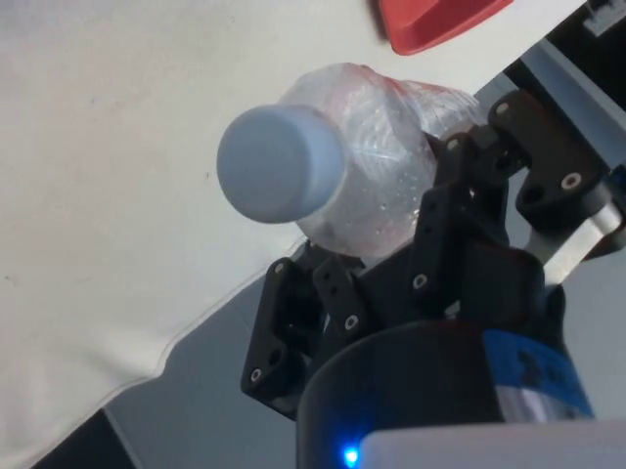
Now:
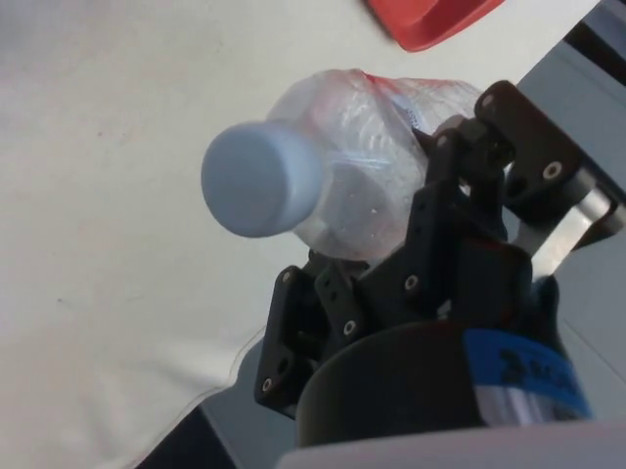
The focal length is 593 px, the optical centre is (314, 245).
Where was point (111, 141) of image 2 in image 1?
[99, 109]
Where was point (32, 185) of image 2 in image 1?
[6, 148]
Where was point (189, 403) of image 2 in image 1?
[110, 392]
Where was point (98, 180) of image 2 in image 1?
[76, 150]
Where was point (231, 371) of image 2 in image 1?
[159, 362]
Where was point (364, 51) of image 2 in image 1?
[356, 48]
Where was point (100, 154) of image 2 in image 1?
[84, 123]
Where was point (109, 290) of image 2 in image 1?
[58, 270]
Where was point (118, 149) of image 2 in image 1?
[104, 119]
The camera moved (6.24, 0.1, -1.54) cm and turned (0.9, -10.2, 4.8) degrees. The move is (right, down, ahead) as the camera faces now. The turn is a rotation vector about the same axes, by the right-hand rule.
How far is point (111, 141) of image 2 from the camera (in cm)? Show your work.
Match in image 1: (99, 109)
Lens distortion: small
With the camera's turn undone = (99, 109) rotated by (-0.9, 10.2, -4.8) degrees = (203, 138)
Shift in x = 203 - 111 = 92 px
Pixels from centre = 203 - 314 = -111 px
Depth = (focal length * move right - pixels from centre * move ahead) / shift = (593 * 6.24 - (-111) * (-1.54)) / 92 = (3700.32 - 170.94) / 92 = 3529.38 / 92 = 38.4 cm
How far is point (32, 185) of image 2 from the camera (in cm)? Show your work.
Match in image 1: (6, 148)
Lens distortion: small
With the camera's turn undone = (6, 148) rotated by (-0.9, 10.2, -4.8) degrees = (124, 184)
Shift in x = 124 - 32 = 92 px
Pixels from centre = 124 - 314 = -190 px
Depth = (focal length * move right - pixels from centre * move ahead) / shift = (593 * 6.24 - (-190) * (-1.54)) / 92 = (3700.32 - 292.6) / 92 = 3407.72 / 92 = 37.0 cm
